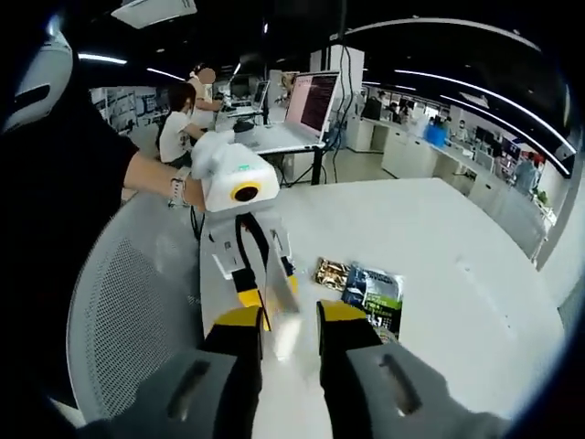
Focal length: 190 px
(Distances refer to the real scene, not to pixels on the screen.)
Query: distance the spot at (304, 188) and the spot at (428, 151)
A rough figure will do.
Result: 89 in.
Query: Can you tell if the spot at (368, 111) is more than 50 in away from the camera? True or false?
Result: True.
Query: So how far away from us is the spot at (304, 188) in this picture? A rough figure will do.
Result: 23 in.
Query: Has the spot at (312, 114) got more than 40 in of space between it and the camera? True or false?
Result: False.
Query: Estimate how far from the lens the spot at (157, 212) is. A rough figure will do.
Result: 11 in.
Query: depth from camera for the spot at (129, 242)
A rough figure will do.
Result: 8 in.
